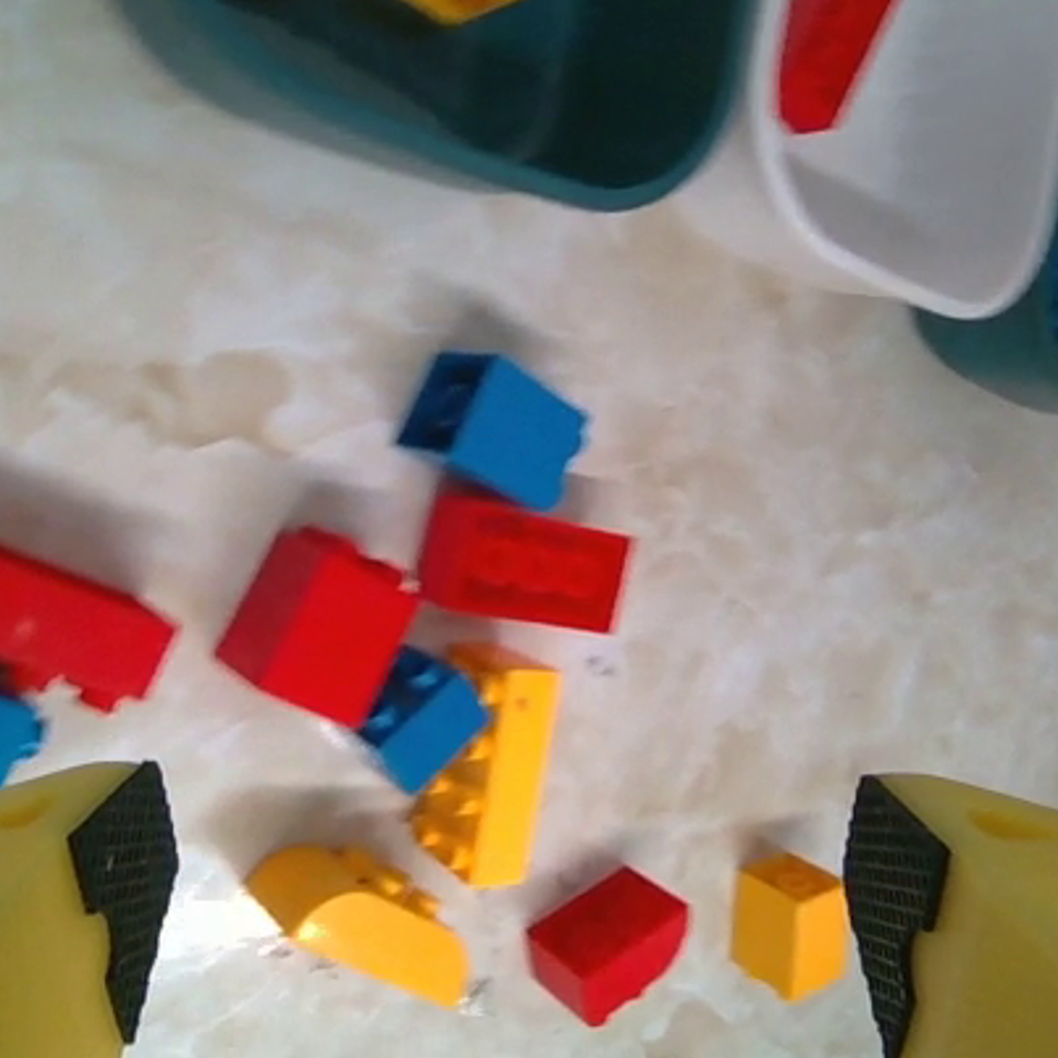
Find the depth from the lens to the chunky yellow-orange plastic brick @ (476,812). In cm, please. 29.3
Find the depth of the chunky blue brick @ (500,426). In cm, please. 28.3
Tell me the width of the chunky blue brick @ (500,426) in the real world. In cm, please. 3.3
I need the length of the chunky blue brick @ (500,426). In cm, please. 4.8
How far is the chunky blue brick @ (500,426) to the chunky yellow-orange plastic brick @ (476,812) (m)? 0.110
